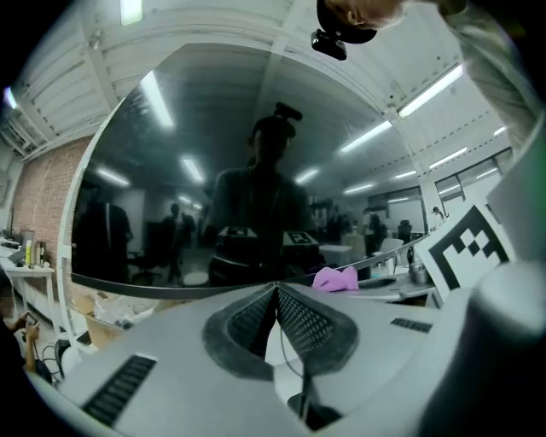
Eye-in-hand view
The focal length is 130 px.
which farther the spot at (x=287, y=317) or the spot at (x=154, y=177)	The spot at (x=154, y=177).
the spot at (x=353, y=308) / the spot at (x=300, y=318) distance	1.4 inches.
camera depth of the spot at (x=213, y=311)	2.5 inches.
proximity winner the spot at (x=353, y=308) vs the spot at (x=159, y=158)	The spot at (x=353, y=308).
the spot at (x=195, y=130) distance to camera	7.6 inches.
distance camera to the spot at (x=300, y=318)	2.9 inches.
